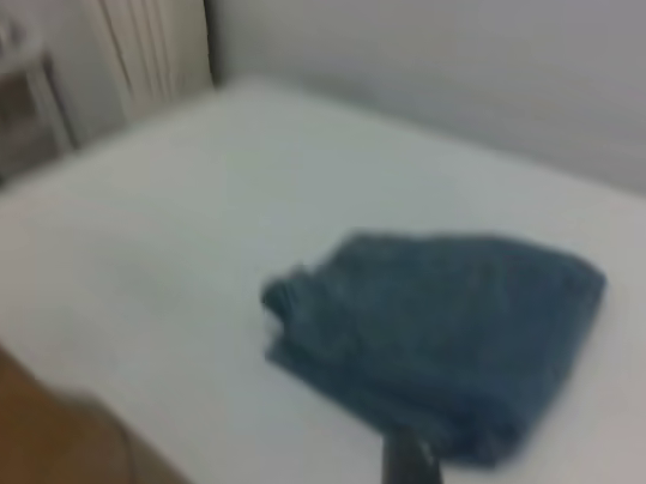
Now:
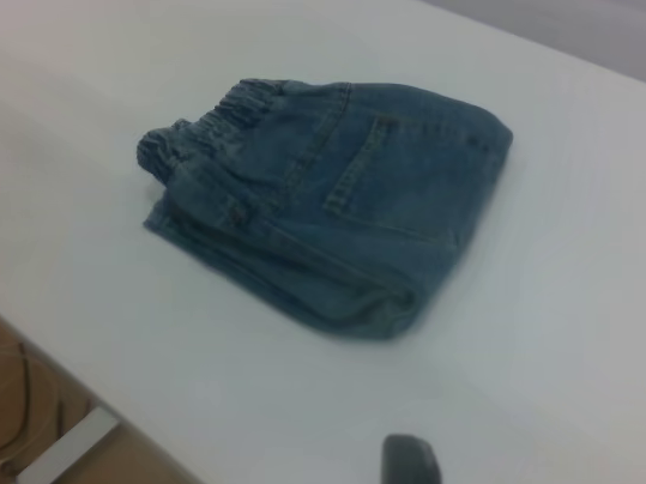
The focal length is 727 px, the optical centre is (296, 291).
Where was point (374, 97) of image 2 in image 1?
[472, 244]
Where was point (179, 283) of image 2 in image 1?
[295, 410]
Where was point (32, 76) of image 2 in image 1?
[173, 229]
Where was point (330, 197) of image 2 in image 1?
[433, 333]
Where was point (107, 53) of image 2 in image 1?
[235, 209]
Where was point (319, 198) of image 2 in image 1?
[422, 334]
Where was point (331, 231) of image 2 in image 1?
[434, 365]
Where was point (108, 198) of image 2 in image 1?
[234, 333]
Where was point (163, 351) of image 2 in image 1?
[281, 472]
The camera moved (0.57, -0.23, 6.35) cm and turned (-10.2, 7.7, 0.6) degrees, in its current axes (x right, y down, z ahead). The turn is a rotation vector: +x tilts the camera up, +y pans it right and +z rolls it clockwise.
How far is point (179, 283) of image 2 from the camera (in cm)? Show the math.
Match in image 1: (295, 410)
Lens distortion: small
Without the rotation = (295, 410) rotated by (10.2, -7.7, -0.6) degrees = (198, 280)
Disparity in x = 198 - 179 = 19 px
Pixels from centre = 198 - 296 = -98 px
Depth = (focal length * move right - pixels from centre * move ahead) / disparity = (727 * 0.57 - (-98) * 6.35) / 19 = (414.39 - (-622.3)) / 19 = 1036.69 / 19 = 54.6 cm
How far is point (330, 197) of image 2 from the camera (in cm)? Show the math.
Match in image 1: (433, 333)
Lens distortion: small
Without the rotation = (433, 333) rotated by (10.2, -7.7, -0.6) degrees = (334, 202)
Disparity in y = 202 - 197 = 5 px, too small to triangulate
Estimated depth ~ 55.5 cm
